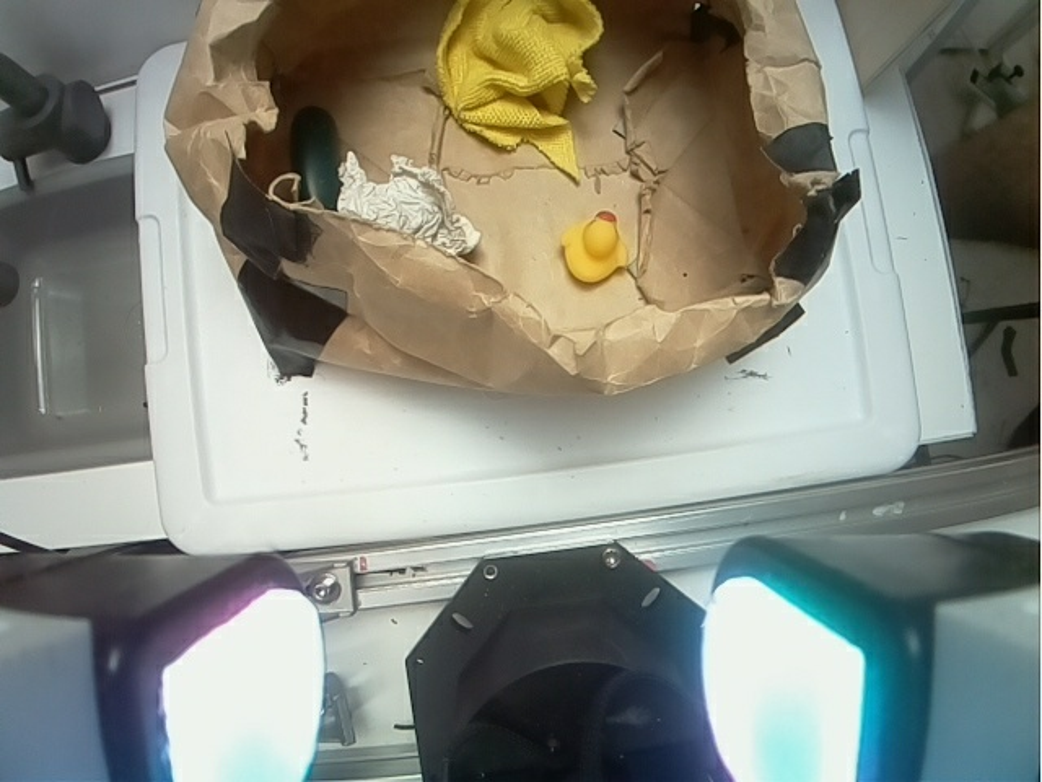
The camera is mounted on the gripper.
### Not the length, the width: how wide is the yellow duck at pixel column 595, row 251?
29 millimeters

